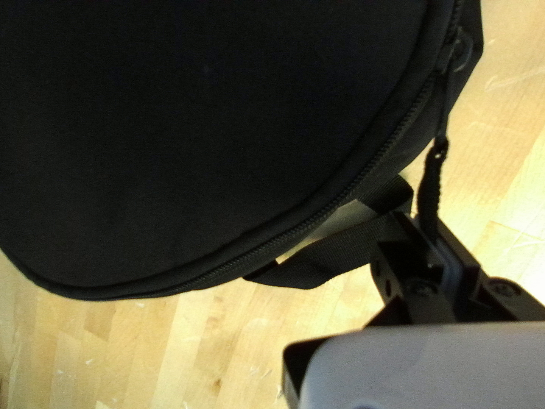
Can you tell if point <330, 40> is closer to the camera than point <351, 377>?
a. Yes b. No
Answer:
b
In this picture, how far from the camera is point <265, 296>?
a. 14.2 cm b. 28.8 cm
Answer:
b
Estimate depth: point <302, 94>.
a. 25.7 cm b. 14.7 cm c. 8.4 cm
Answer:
b
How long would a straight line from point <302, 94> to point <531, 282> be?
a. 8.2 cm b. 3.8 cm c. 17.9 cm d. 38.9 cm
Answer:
c
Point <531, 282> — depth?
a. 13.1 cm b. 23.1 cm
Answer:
b
